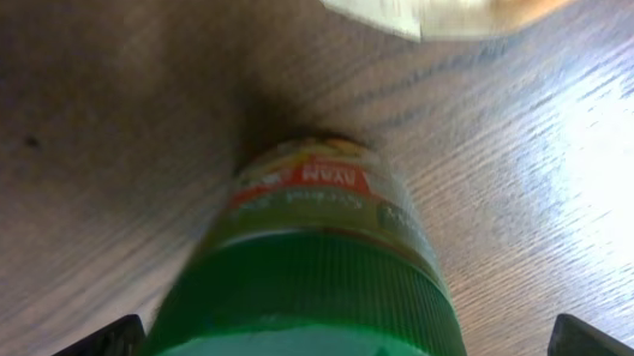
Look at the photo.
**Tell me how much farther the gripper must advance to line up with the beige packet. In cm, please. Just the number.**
1.9

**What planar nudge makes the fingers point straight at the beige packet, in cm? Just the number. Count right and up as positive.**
1.6, 7.2

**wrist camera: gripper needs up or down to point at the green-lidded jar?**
up

